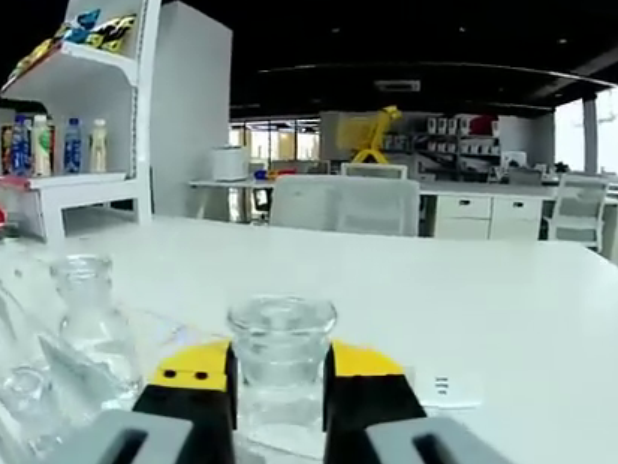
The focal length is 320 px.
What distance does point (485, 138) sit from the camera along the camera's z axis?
14.500 ft

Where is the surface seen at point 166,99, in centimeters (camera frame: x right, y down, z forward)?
(-124.6, -114.5, 239.2)

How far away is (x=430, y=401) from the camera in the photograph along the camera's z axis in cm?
24.4

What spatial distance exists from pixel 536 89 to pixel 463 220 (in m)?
4.024

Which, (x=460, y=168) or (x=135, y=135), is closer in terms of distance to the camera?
(x=135, y=135)

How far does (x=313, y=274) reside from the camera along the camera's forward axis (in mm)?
571

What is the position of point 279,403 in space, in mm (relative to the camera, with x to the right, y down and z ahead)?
(-10, 64, 104)

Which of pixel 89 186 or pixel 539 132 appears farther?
pixel 539 132

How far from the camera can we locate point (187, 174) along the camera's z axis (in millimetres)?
2763

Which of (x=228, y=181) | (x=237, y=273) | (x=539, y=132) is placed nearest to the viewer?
(x=237, y=273)

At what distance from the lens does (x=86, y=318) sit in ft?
0.436

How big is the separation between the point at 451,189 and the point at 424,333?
204.1 cm

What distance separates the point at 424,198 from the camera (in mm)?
2174

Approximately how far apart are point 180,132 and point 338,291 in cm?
262.8

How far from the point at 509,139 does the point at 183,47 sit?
472.4 cm

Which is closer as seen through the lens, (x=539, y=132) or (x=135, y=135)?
(x=135, y=135)

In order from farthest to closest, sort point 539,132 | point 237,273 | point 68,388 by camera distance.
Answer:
point 539,132 → point 237,273 → point 68,388

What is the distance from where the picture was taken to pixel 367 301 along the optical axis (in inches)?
18.23

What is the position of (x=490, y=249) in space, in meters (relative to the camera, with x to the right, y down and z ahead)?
(0.453, 0.056, 0.699)

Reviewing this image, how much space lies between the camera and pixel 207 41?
275.2cm

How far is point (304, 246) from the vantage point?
747 millimetres

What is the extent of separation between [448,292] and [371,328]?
0.174 meters

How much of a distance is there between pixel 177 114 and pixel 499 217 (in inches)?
108.59
